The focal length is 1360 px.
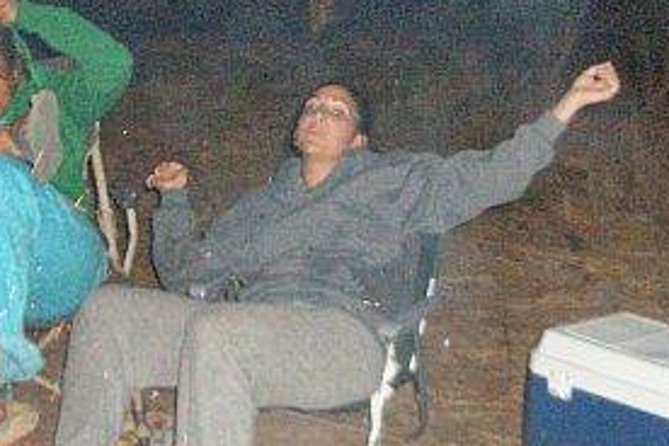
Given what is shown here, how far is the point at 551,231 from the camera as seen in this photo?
19.6ft

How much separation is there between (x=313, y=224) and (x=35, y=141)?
895 millimetres

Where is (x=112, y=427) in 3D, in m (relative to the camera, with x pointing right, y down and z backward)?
(-0.55, 0.51, -3.39)

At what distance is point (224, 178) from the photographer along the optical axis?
21.7ft

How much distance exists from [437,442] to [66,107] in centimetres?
153

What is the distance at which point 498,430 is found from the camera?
4.13 metres

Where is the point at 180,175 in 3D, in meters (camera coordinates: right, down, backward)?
(-0.42, -0.13, -3.73)

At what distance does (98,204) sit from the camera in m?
4.53

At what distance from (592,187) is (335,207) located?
3230mm

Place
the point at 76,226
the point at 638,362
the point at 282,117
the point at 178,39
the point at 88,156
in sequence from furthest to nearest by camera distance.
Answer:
the point at 178,39, the point at 282,117, the point at 88,156, the point at 76,226, the point at 638,362

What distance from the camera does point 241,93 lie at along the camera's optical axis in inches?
330

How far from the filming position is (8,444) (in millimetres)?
3056

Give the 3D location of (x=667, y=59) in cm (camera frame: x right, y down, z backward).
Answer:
(199, -98, -816)

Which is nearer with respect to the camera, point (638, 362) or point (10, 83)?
point (638, 362)

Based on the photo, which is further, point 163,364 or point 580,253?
point 580,253

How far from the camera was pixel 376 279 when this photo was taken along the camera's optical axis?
358 centimetres

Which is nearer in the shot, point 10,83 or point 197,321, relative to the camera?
point 197,321

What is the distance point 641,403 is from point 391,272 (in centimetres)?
76

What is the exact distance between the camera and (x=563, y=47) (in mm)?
7880

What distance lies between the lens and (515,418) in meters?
4.22

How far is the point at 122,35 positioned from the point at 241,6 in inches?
76.4

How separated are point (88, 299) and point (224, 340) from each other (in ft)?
1.39

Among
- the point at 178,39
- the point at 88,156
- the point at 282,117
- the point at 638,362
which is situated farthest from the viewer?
the point at 178,39
